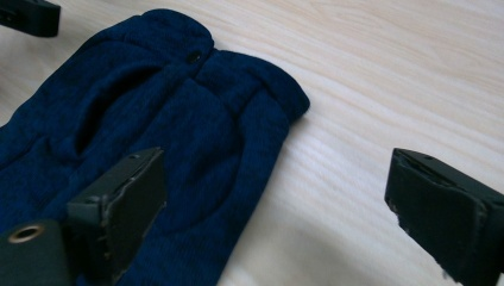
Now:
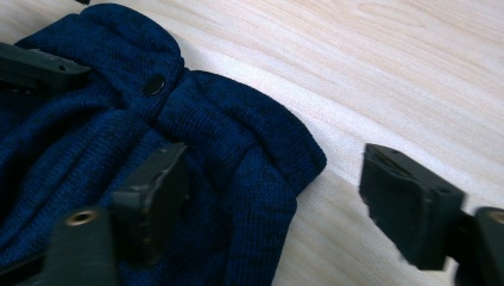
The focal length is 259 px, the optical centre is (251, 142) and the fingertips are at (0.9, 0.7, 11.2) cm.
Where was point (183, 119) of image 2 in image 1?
[214, 74]
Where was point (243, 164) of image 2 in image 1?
[254, 98]
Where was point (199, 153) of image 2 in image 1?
[224, 93]
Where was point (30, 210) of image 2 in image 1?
[107, 131]
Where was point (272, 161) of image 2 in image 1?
[274, 96]
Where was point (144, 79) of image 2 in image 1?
[186, 54]
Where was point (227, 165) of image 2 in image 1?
[243, 97]
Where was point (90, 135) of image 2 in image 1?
[149, 85]
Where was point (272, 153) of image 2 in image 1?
[273, 91]
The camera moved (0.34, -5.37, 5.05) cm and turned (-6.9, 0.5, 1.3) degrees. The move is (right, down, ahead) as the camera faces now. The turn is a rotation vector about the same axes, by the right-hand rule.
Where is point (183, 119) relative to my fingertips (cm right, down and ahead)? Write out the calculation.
Match in image 1: (214, 74)
Lens distortion: small
Corrected for the turn = (214, 74) rotated by (6.9, -0.5, -1.3) degrees = (208, 40)
Shift in y = 40 - 119 = -79 px
Pixels from centre = 40 - 142 = -102 px
Depth = (focal length × move down - pixels from centre × move ahead) / shift = (259 × (-5.37) - (-102) × 5.05) / (-79) = (-1390.83 - (-515.1)) / (-79) = -875.73 / (-79) = 11.1 cm
Right of the camera = (x - centre x) × depth / focal length = (183 - 251) × 11.1 / 259 = -2.9 cm
Down from the camera = (y - centre y) × depth / focal length = (119 - 142) × 11.1 / 259 = -1.0 cm
Offset = (right, down, depth) - fingertips = (-2.9, -1.0, 11.1) - (0.9, 0.7, 11.2) = (-3.8, -1.7, -0.1) cm
Between the fingers? maybe
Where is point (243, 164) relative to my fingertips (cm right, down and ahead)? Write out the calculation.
Match in image 1: (254, 98)
Lens distortion: small
Corrected for the turn = (254, 98) rotated by (6.9, -0.5, -1.3) degrees = (250, 65)
Shift in y = 65 - 164 = -99 px
Pixels from centre = 65 - 142 = -77 px
Depth = (focal length × move down - pixels from centre × move ahead) / shift = (259 × (-5.37) - (-77) × 5.05) / (-99) = (-1390.83 - (-388.85)) / (-99) = -1001.98 / (-99) = 10.1 cm
Right of the camera = (x - centre x) × depth / focal length = (243 - 251) × 10.1 / 259 = -0.3 cm
Down from the camera = (y - centre y) × depth / focal length = (164 - 142) × 10.1 / 259 = 0.9 cm
Offset = (right, down, depth) - fingertips = (-0.3, 0.9, 10.1) - (0.9, 0.7, 11.2) = (-1.2, 0.2, -1.1) cm
Between the fingers? yes
